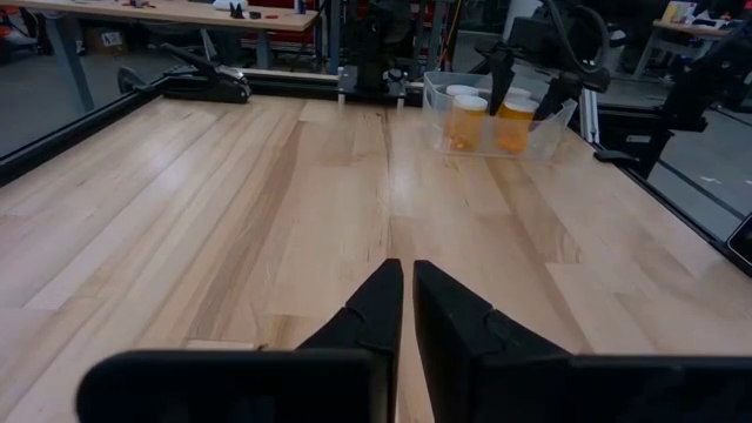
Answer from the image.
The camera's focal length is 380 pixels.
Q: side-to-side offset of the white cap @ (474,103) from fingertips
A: Right: 4.5 in.
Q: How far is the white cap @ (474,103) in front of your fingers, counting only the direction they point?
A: 17.1 in.
